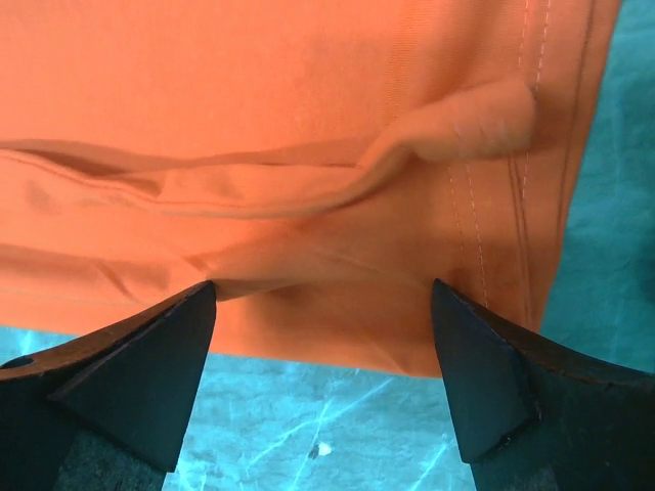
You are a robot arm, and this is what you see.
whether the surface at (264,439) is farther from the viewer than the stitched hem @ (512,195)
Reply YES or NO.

YES

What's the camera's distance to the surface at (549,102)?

4.8 inches

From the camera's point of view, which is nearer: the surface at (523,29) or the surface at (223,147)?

the surface at (523,29)

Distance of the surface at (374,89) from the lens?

5.2 inches

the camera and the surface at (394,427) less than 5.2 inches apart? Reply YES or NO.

NO

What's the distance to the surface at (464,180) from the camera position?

5.3 inches

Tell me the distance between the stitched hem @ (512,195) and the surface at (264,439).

6.2 inches

